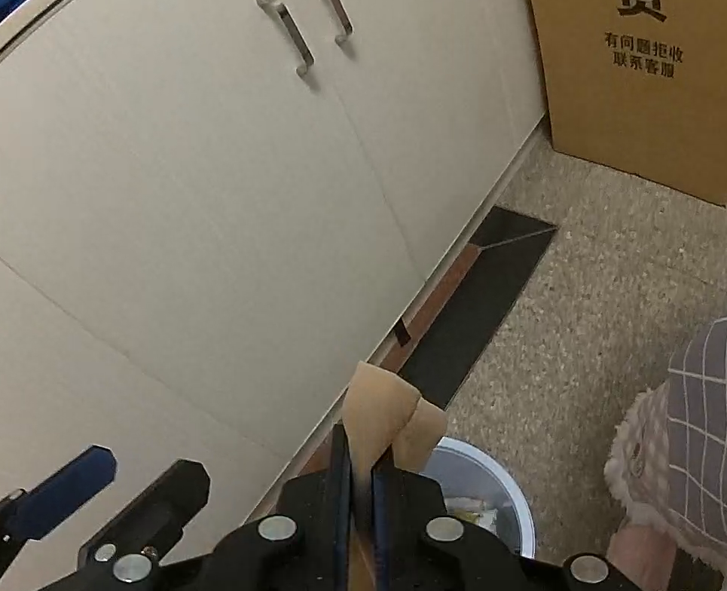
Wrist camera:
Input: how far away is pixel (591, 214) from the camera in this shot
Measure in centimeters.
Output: Approximately 87.0 centimetres
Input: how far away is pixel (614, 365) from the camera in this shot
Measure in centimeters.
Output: Approximately 69.1 centimetres
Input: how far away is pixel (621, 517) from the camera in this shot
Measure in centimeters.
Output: Approximately 55.4 centimetres
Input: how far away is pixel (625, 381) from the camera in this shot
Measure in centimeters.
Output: Approximately 66.9 centimetres
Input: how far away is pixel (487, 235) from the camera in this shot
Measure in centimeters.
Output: Approximately 93.7 centimetres
